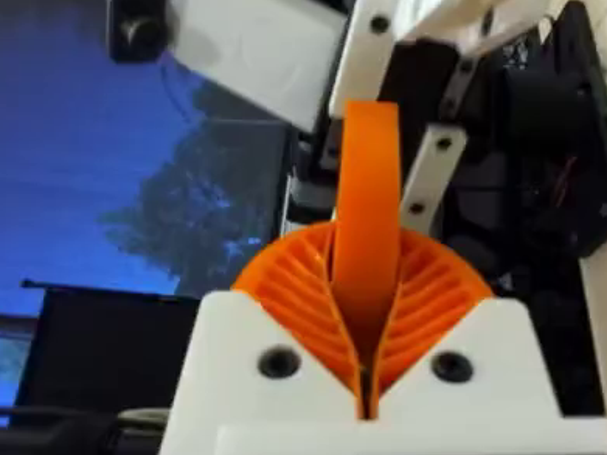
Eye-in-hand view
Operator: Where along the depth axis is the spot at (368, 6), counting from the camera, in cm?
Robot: 22.0 cm or so.
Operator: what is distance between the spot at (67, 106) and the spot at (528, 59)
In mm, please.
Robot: Close to 1755 mm.
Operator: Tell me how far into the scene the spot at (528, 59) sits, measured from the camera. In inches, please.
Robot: It's roughly 18.6 in from the lens.
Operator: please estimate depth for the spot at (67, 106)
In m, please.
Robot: Around 1.915 m.
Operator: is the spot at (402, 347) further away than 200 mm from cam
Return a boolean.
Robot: False
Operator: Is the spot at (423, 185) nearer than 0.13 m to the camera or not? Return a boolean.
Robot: False
